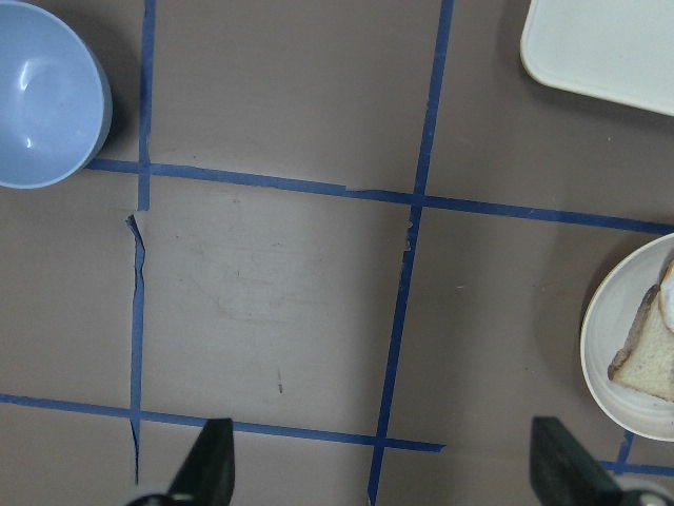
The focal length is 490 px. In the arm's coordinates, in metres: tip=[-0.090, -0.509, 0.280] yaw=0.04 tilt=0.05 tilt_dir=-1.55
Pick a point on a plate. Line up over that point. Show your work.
Plate: at (647, 415)
Where the gripper would land: (356, 266)
Offset right in the picture ≈ 0.272 m
Offset up in the picture ≈ -0.146 m
Picture right, in the arm's axes = (cos(yaw), sin(yaw)) = (cos(0.04), sin(0.04)) = (0.999, 0.040)
Picture up, in the arm's axes = (-sin(yaw), cos(yaw)) = (-0.040, 0.999)
Move = offset right × picture right + offset up × picture up = 0.272 × (0.999, 0.040) + (-0.146) × (-0.040, 0.999) = (0.278, -0.135) m
Target = tip + move = (-0.090, -0.509) + (0.278, -0.135) = (0.188, -0.644) m
Length of the move = √(0.278² + (-0.135)²) = 0.309 m
Lined up before the move (within 0.02 m)? 0.309 ≥ 0.02, so no
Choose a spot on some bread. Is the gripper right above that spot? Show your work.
Bread: at (642, 366)
Where the gripper would land: (356, 266)
Offset right in the picture ≈ 0.259 m
Offset up in the picture ≈ -0.092 m
Picture right, in the arm's axes = (cos(yaw), sin(yaw)) = (cos(0.04), sin(0.04)) = (0.999, 0.040)
Picture up, in the arm's axes = (-sin(yaw), cos(yaw)) = (-0.040, 0.999)
Move = offset right × picture right + offset up × picture up = 0.259 × (0.999, 0.040) + (-0.092) × (-0.040, 0.999) = (0.262, -0.082) m
Target = tip + move = (-0.090, -0.509) + (0.262, -0.082) = (0.172, -0.591) m
Length of the move = √(0.262² + (-0.082)²) = 0.275 m
Lined up (within 0.02 m)? 0.275 ≥ 0.02, so no
